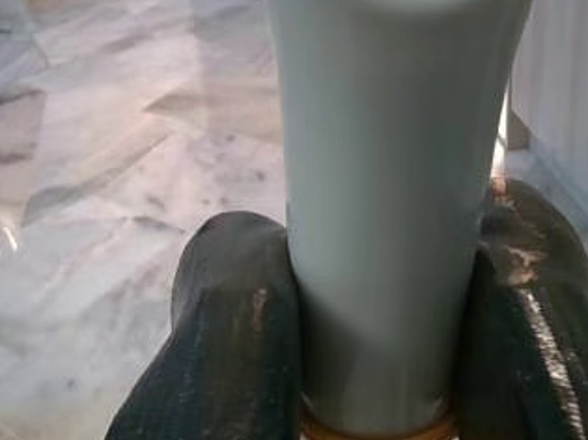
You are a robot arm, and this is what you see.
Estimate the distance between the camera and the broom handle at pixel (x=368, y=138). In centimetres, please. 6.7
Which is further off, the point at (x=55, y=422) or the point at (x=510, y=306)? point at (x=55, y=422)
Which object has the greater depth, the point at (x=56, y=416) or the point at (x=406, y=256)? point at (x=56, y=416)
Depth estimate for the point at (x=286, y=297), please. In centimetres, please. 7.7
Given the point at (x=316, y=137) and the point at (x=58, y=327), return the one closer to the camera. point at (x=316, y=137)
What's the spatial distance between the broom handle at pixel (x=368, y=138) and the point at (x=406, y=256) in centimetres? 1.4
